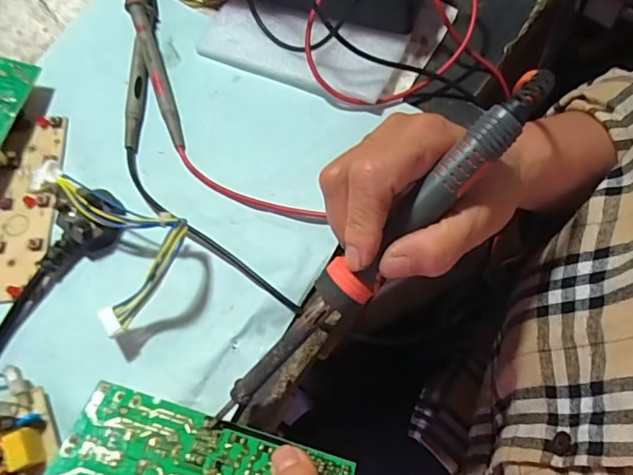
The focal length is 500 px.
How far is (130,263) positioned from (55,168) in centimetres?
8.0

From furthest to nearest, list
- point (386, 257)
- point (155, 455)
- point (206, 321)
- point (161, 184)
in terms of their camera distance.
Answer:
point (161, 184), point (206, 321), point (155, 455), point (386, 257)

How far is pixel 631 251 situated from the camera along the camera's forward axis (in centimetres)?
24.7

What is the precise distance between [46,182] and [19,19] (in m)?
0.139

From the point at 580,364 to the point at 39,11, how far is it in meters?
0.430

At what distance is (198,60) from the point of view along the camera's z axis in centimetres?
36.1

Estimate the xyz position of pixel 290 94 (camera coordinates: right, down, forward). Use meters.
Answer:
(-0.016, -0.096, 0.345)

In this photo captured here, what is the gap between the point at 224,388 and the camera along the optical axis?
277 mm

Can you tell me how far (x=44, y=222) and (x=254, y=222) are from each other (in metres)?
0.131

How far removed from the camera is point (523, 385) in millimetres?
293

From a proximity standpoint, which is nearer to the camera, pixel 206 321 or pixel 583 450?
pixel 583 450

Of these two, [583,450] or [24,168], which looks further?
[24,168]

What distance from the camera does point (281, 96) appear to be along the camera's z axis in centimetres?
34.7

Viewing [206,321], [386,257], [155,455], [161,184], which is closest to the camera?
[386,257]

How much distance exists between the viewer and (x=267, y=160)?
1.090 ft

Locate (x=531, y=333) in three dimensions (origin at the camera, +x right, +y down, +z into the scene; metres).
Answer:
(0.132, 0.059, 0.288)

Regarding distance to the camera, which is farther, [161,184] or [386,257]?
[161,184]

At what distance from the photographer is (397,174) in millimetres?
216

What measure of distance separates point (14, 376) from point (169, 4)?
269mm

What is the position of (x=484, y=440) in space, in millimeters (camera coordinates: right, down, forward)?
(131, 158, 367)

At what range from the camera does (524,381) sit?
29.0cm

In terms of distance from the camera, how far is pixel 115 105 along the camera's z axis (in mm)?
356

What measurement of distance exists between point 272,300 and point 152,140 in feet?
0.454
